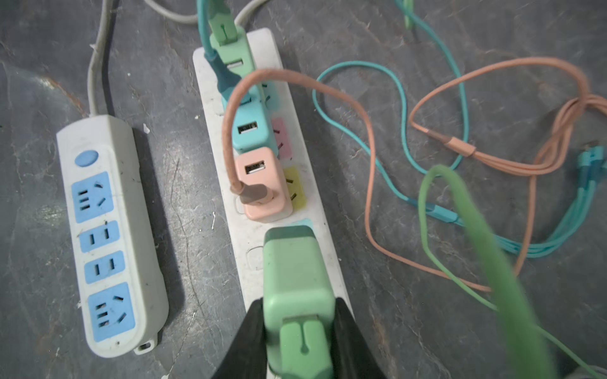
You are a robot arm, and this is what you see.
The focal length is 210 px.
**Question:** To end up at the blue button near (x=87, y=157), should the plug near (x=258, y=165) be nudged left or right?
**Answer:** Left

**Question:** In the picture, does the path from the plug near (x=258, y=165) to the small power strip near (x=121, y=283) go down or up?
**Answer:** Down

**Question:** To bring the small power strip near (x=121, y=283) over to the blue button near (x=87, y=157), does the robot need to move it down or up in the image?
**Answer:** Up

